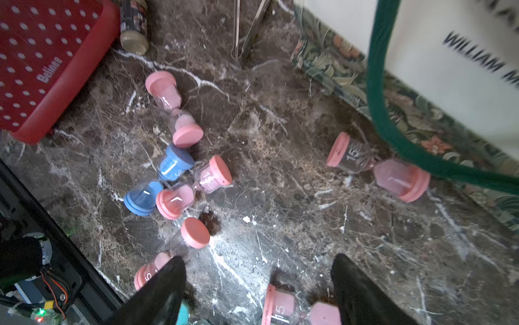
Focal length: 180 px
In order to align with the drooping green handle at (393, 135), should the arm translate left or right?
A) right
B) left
A
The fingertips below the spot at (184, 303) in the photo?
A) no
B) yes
A
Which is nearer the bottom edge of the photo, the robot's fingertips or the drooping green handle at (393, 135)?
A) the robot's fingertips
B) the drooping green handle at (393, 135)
A
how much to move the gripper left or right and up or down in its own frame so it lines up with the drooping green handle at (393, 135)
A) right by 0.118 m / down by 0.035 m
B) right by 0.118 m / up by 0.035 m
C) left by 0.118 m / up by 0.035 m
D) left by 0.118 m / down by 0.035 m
B
